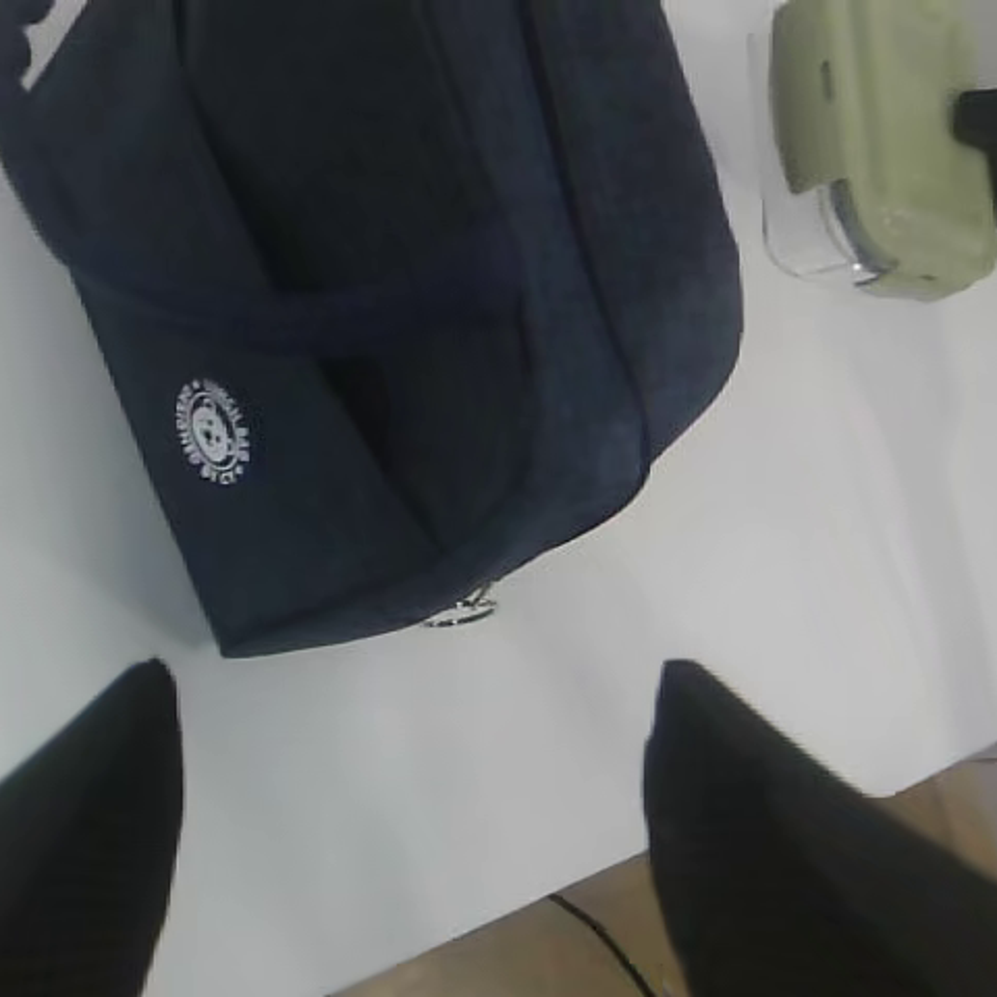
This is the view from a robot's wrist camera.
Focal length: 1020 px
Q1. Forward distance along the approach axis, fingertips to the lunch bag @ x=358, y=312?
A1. About 58 mm

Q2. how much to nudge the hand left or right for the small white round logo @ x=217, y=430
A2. 42 mm left

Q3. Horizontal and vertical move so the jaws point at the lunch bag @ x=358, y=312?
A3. 10 mm left / 39 mm up

